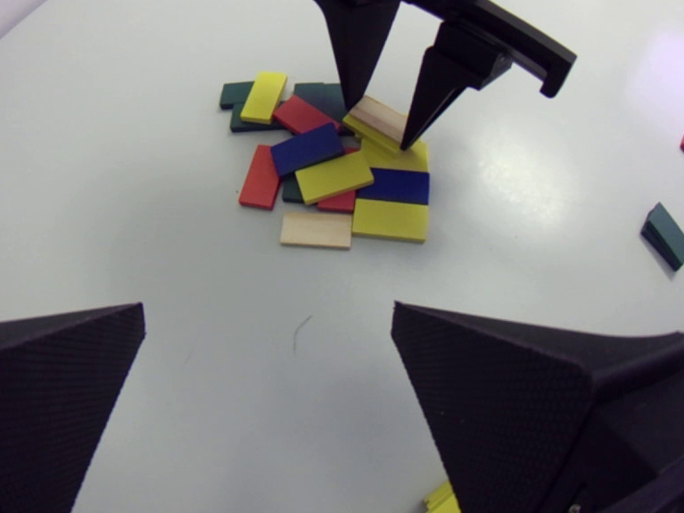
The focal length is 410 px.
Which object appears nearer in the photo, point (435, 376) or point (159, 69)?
point (435, 376)

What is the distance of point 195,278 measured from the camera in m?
0.226

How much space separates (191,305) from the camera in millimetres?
221

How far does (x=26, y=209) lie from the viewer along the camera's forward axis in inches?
9.77

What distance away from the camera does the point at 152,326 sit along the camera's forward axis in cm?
21.7

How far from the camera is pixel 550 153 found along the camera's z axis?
24.3cm

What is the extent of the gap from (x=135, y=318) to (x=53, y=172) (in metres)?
0.250

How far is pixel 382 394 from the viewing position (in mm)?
203

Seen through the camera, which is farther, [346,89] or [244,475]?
[346,89]

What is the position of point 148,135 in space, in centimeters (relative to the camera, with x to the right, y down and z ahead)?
(-14.0, -8.8, 26.3)

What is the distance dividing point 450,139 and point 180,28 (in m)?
0.255

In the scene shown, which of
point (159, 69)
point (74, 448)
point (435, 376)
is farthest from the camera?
point (159, 69)

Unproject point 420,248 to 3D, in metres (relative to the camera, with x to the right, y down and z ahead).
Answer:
(0.045, -0.004, 0.227)

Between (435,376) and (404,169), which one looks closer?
(435,376)

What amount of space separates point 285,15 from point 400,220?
0.210 m

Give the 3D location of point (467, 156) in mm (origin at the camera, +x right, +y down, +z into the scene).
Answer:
(82, -61, 245)

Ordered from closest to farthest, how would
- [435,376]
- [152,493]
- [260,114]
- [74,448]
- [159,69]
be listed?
[74,448], [435,376], [152,493], [260,114], [159,69]

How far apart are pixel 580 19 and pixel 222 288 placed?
390mm

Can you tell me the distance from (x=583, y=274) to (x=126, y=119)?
1.119 ft

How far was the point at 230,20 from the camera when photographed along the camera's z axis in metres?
0.300

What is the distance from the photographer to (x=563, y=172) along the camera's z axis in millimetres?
239

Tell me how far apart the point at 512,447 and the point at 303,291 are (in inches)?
6.57

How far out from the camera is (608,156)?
241 millimetres
